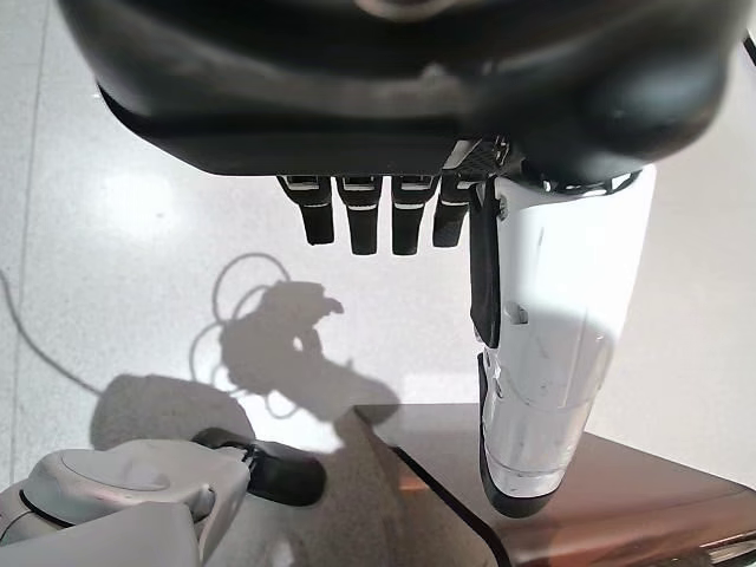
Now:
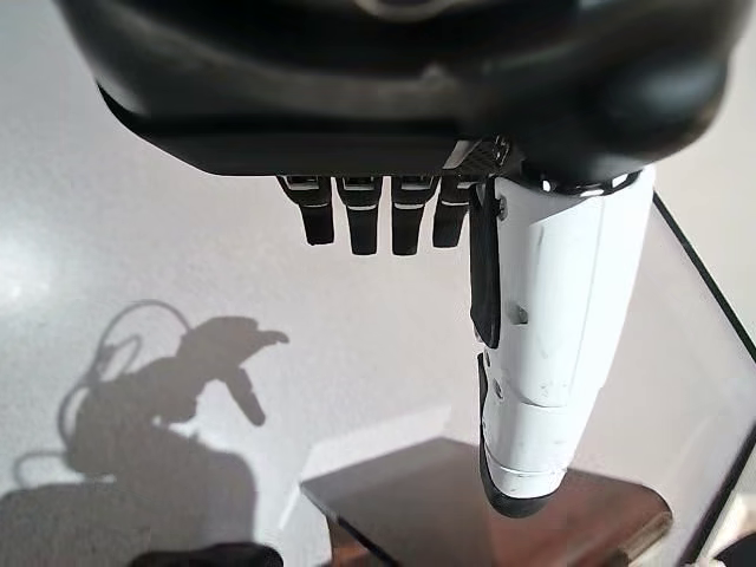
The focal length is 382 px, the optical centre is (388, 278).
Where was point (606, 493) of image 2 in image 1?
[696, 484]
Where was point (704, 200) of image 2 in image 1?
out of view
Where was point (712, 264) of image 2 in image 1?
out of view
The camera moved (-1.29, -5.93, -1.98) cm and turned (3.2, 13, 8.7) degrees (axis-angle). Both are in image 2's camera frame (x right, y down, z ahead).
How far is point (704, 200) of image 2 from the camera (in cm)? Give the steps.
Same point in image 1: out of view, so can't triangulate
Depth ≈ 143.7 cm
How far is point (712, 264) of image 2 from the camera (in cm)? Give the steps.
Same point in image 1: out of view, so can't triangulate
Depth ≈ 150.5 cm
